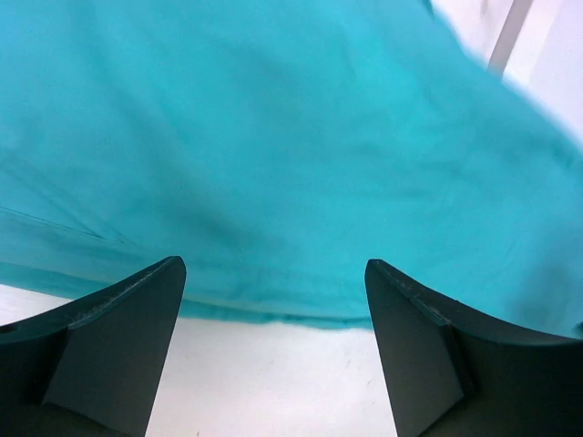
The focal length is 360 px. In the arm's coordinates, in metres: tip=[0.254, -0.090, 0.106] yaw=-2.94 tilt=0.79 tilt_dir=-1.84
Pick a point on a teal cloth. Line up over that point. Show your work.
Teal cloth: at (280, 143)
Going straight down, the gripper lands at: (222, 226)
Error right in the image ≈ 0.038 m
Error up in the image ≈ 0.052 m
Image right, in the arm's axes = (cos(yaw), sin(yaw)) = (cos(-2.94), sin(-2.94)) = (-0.980, -0.200)
Image up, in the arm's axes = (-sin(yaw), cos(yaw)) = (0.200, -0.980)
Move = error right × image right + error up × image up = 0.038 × (-0.980, -0.200) + 0.052 × (0.200, -0.980) = (-0.027, -0.059) m
Goal = tip + move = (0.254, -0.090) + (-0.027, -0.059) = (0.227, -0.149) m
Length of the move = √((-0.027)² + (-0.059)²) = 0.065 m
Lined up before the move (within 0.02 m)? 0.065 ≥ 0.02, so no
